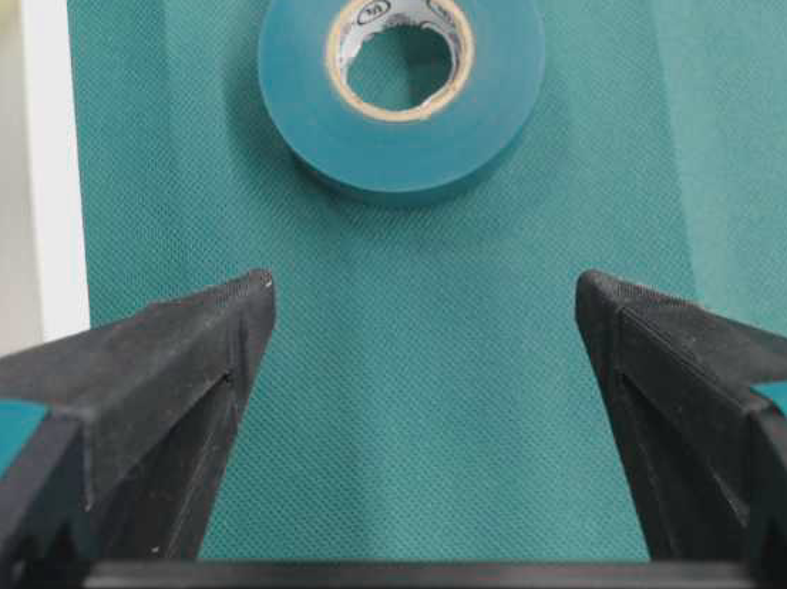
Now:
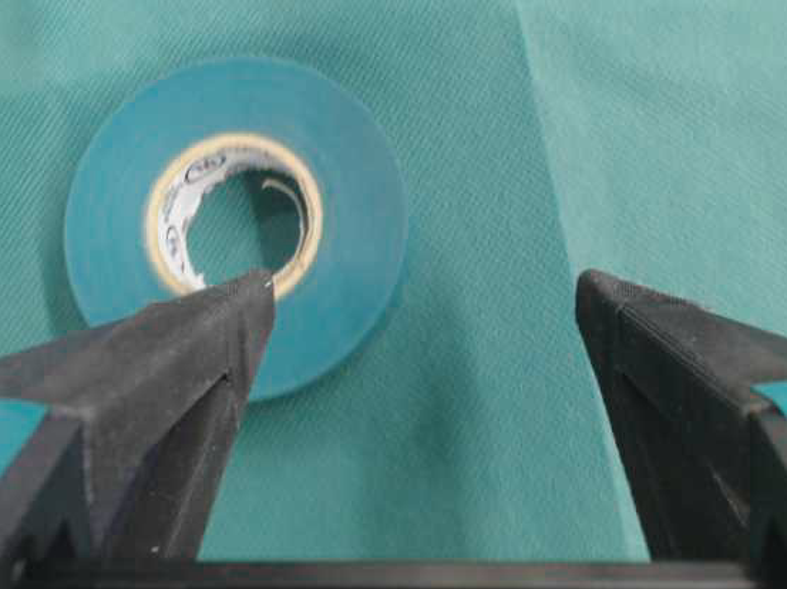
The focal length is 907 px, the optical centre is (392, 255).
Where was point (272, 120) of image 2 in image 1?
out of view
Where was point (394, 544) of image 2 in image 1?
[508, 331]
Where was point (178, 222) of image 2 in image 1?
[345, 58]
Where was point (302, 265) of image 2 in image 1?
[454, 88]
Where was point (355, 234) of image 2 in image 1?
[499, 67]
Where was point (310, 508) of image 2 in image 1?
[440, 298]
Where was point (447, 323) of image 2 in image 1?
[563, 158]
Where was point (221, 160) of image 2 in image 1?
[387, 6]
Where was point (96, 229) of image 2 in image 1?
[284, 50]
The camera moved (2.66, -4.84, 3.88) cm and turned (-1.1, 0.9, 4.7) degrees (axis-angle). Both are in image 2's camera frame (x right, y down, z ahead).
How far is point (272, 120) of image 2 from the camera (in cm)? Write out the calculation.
Same point in image 1: out of view, so can't triangulate
Depth by eye ≈ 19.1 cm
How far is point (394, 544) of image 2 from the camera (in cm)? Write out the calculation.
Same point in image 1: (508, 331)
Lens distortion: small
Without the rotation = (508, 331) rotated by (1.1, -0.9, -4.7) degrees = (499, 304)
Parallax in y = 304 - 544 = -240 px
Pixels from centre = 304 - 255 = 49 px
Depth = (focal length × move down - pixels from centre × move ahead) / parallax = (907 × (-4.84) - 49 × 3.88) / (-240) = (-4389.88 - 190.12) / (-240) = -4580 / (-240) = 19.1 cm
